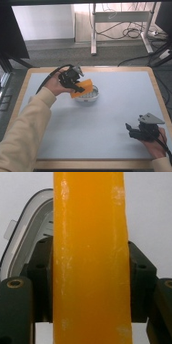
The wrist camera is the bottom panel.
Estimate depth: the orange block seen at (91, 258).
A. 11 in
B. 3 in
C. 6 in
B.
Distance of the surface at (166, 321) from the lens?
A. 2 in
B. 3 in
C. 4 in
D. 6 in
B.
distance camera the surface at (65, 223)
A. 3 in
B. 6 in
C. 11 in
D. 19 in
A.
What depth does the camera see the surface at (117, 277) at?
A. 3 in
B. 2 in
A.
Report the depth value at the surface at (115, 253).
A. 3 in
B. 2 in
A.
Would you say the surface at (21, 288) sits under 2 in away from the camera?
A. Yes
B. No
B.
Please report the distance between the lens and the surface at (98, 218).
A. 1 in
B. 2 in
C. 3 in
C.
Let me know whether the surface at (14, 306) is farther from the camera than 1.2 in.
A. Yes
B. No
A.
